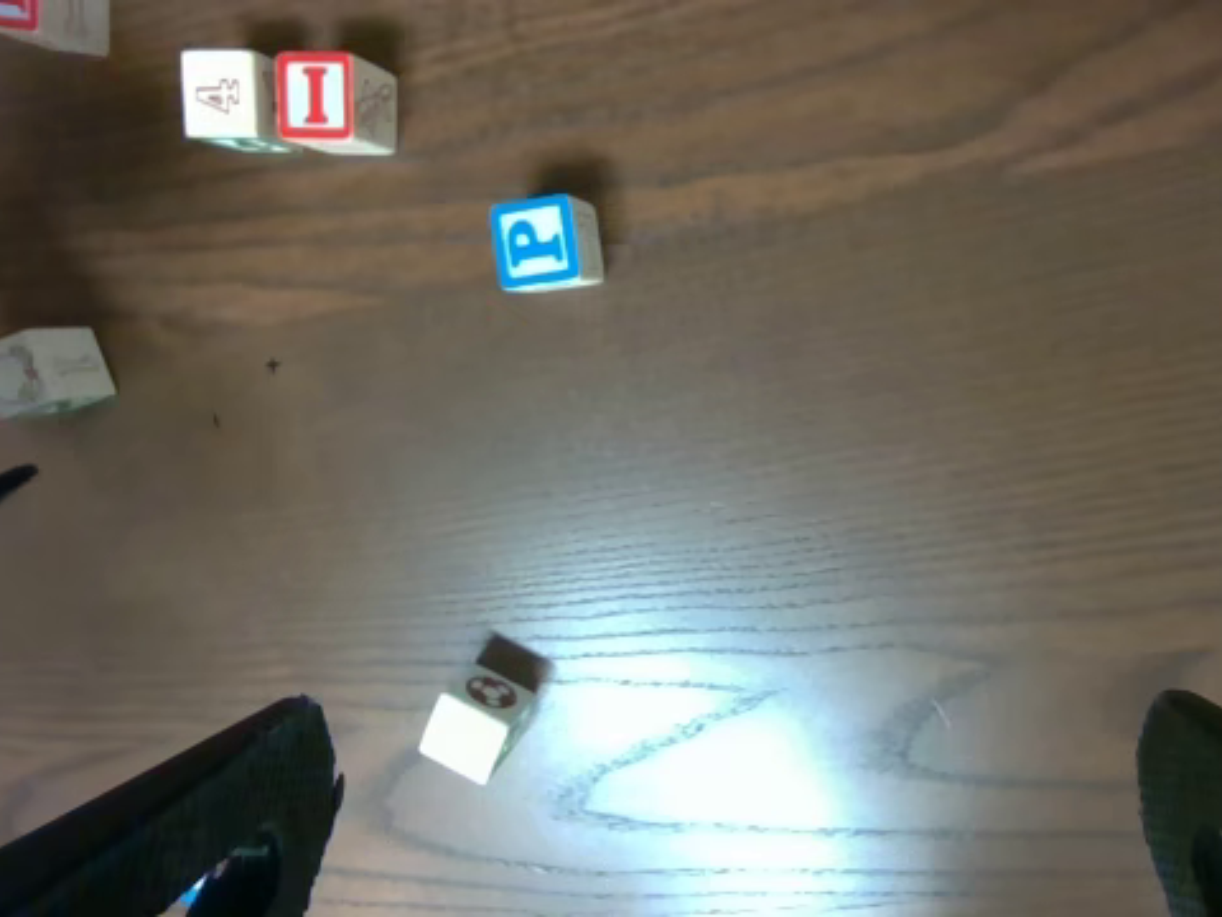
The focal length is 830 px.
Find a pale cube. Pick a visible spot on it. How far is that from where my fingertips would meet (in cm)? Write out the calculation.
Where the fingertips would meet: pixel (721, 758), depth ≈ 9.5 cm
Pale cube: pixel (337, 90), depth ≈ 29.1 cm
Ahead = object depth - fingertip depth = 29.1 - 9.5 = 19.6 cm
Right of the fingertips ≈ -13.7 cm
Down from the fingertips ≈ -16.4 cm
Distance = sqrt(ahead^2 + right^2 + down^2) = sqrt(19.6^2 + (-13.7)^2 + (-16.4)^2) = 29.0 cm
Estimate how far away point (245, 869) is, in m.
0.082
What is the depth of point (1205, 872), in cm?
8.3
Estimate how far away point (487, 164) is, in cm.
31.8
